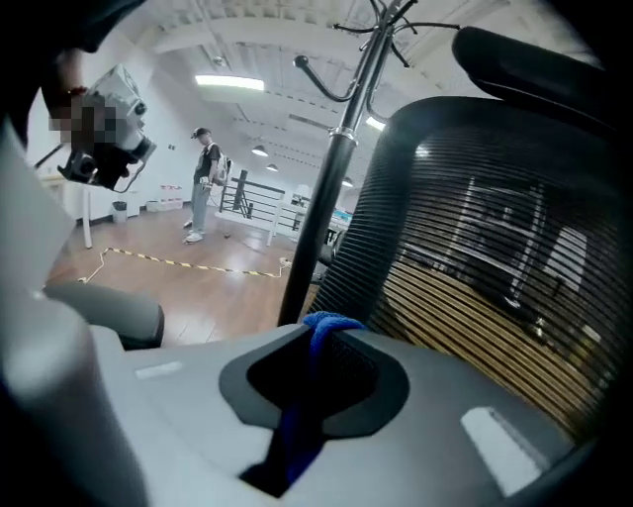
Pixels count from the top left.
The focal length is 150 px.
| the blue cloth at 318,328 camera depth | 97 millimeters |
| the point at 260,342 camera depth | 69 millimeters |
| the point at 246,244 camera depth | 2223 millimeters |
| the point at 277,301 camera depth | 1261 millimeters |
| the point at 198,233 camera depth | 1804 millimeters |
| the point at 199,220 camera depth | 1755 millimeters |
